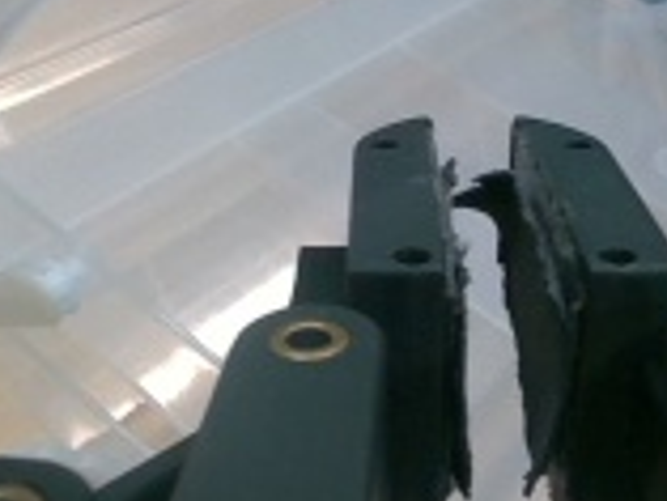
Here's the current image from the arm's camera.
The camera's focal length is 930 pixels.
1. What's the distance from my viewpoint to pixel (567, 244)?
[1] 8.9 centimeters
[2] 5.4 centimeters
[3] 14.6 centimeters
[1]
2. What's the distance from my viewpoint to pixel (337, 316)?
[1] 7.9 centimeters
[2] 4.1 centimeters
[1]
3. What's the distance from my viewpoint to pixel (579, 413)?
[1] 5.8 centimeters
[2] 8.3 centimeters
[2]
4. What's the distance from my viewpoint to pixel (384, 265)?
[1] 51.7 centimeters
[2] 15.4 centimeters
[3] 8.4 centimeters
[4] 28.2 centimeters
[3]
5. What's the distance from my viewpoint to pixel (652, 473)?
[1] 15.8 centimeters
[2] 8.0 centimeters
[2]
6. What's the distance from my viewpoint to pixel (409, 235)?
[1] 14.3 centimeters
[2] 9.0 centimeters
[2]
